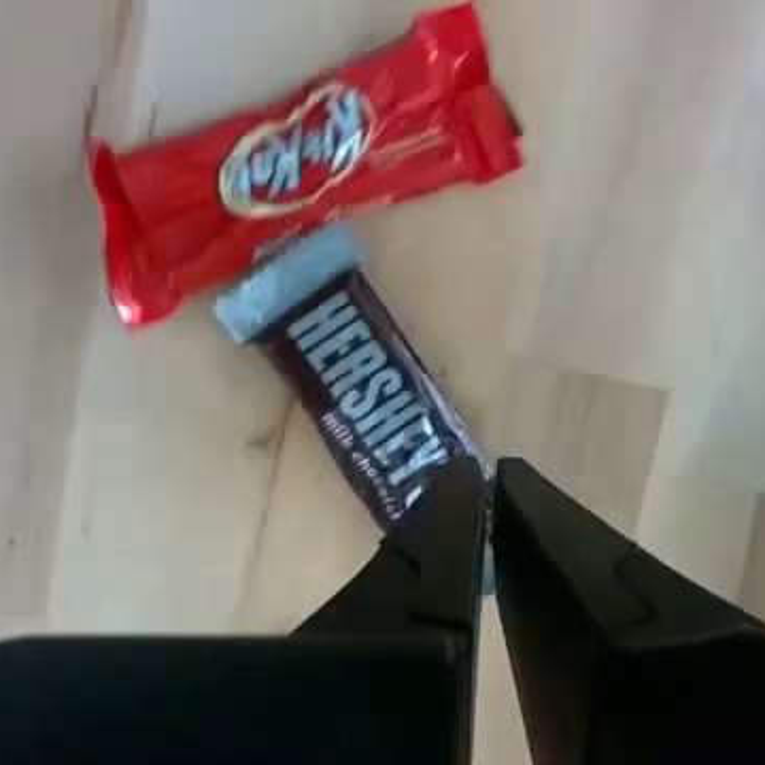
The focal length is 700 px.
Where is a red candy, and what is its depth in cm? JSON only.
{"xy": [398, 128], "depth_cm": 14.1}
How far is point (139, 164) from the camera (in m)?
0.134
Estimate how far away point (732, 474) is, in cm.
17.3
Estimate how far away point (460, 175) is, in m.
0.146
